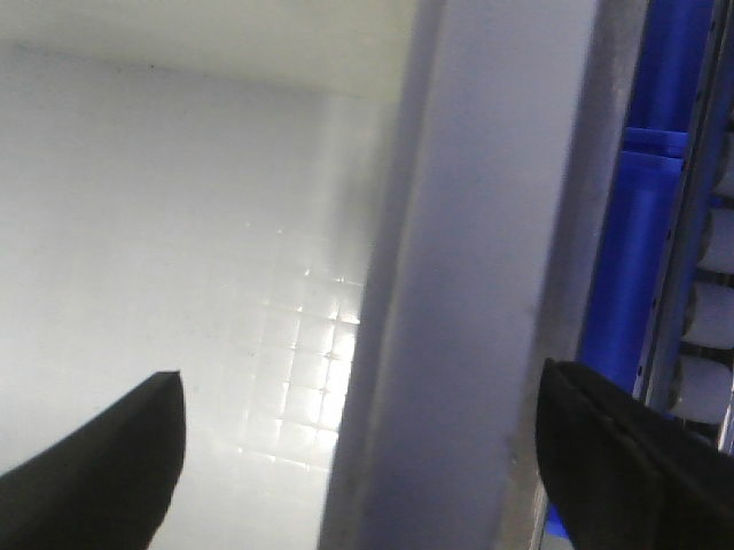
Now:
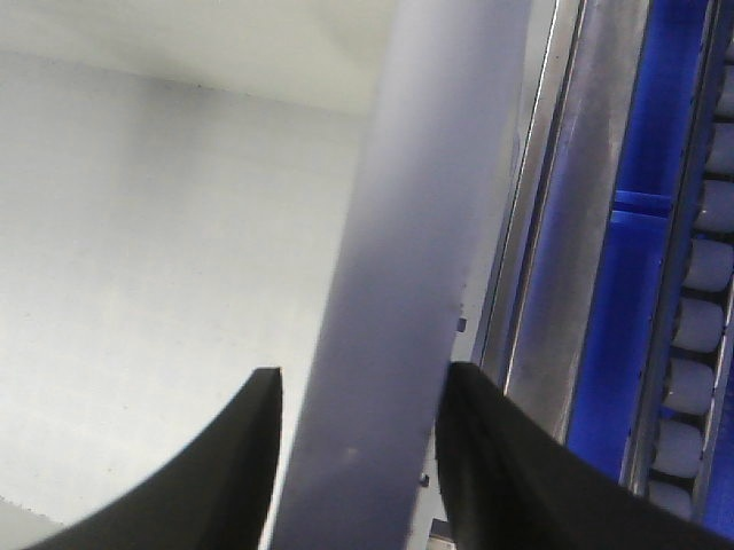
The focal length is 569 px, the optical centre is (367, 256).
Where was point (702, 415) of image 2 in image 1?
[718, 427]
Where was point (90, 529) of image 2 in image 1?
on the gripper
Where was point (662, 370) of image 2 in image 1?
[671, 375]
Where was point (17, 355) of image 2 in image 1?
out of view
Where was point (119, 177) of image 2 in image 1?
out of view
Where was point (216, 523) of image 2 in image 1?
on the gripper
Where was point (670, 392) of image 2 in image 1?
[681, 402]
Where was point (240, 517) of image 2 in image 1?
on the gripper
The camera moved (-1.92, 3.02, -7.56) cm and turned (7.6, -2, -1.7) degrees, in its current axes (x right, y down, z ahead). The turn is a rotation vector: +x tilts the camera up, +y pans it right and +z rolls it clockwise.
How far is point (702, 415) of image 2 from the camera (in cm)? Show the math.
Same point in image 1: (718, 427)
Lens distortion: small
With the camera's turn undone = (718, 427) rotated by (-7.6, 2, 1.7) degrees = (759, 530)
Parallax in y = 530 - 415 = 115 px
Pixels from centre = 530 - 256 = 274 px
Depth = (focal length * move down - pixels from centre * move ahead) / parallax = (569 * 3.02 - 274 * (-7.56)) / 115 = (1718.38 - (-2071.44)) / 115 = 3789.82 / 115 = 33.0 cm
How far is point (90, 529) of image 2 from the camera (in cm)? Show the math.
Same point in image 1: it moves with the camera, so can't triangulate
Estimated depth ≈ 6.5 cm
